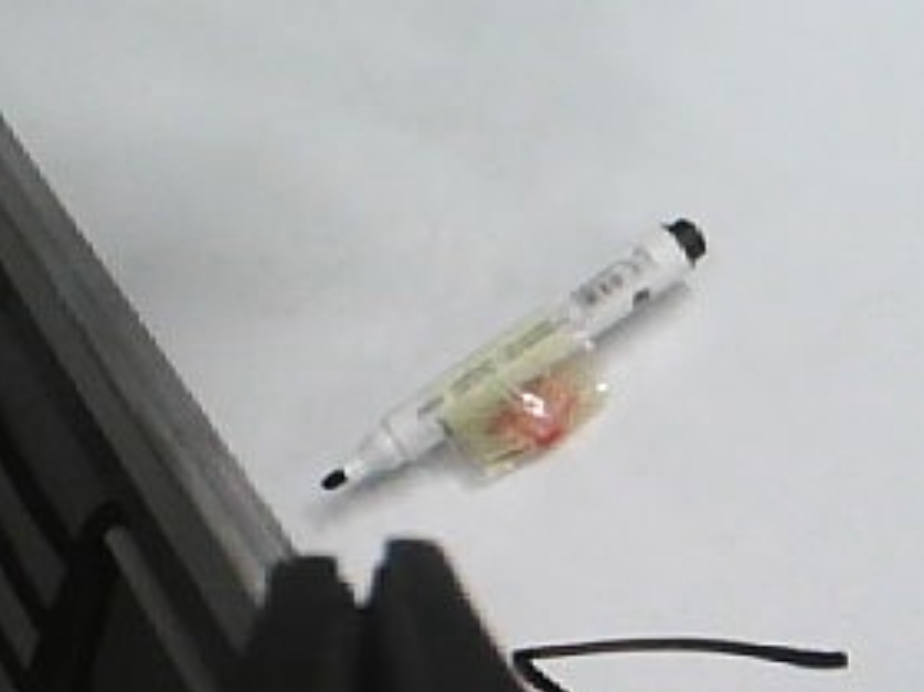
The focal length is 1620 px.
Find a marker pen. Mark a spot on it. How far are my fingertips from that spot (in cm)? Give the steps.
Where the fingertips would meet: pixel (387, 670), depth ≈ 11.7 cm
Marker pen: pixel (664, 263), depth ≈ 47.1 cm
Ahead = object depth - fingertip depth = 47.1 - 11.7 = 35.4 cm
Right of the fingertips ≈ 8.3 cm
Down from the fingertips ≈ -2.2 cm
Straight-line distance = sqrt(ahead^2 + right^2 + down^2) = sqrt(35.4^2 + 8.3^2 + (-2.2)^2) = 36.4 cm
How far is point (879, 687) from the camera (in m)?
0.401
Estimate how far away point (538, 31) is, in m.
0.559
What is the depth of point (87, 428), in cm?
64.7
